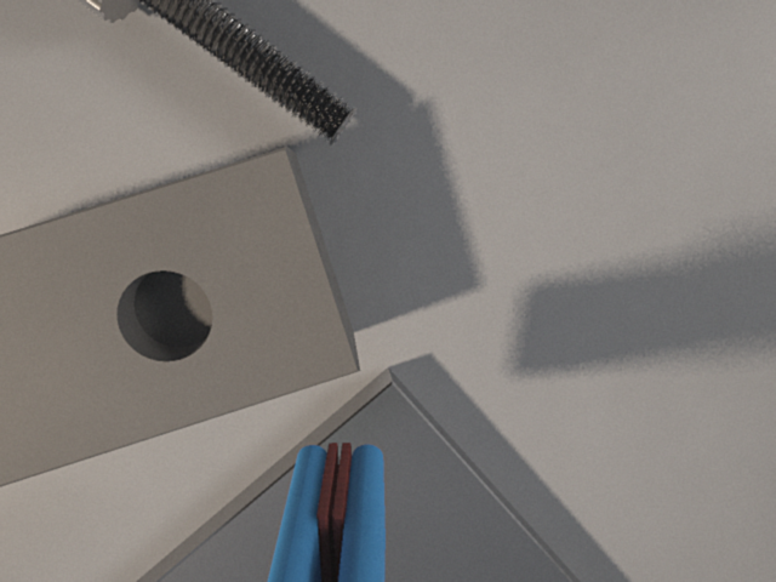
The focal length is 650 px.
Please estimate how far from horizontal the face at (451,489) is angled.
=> About 0 deg
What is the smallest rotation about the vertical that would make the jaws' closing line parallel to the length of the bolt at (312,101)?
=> About 38 deg
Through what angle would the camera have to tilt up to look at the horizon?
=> About 79 deg
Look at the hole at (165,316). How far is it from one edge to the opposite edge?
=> About 0.7 in
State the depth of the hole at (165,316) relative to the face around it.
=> About 0.4 in
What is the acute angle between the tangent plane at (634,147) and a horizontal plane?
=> About 0 deg
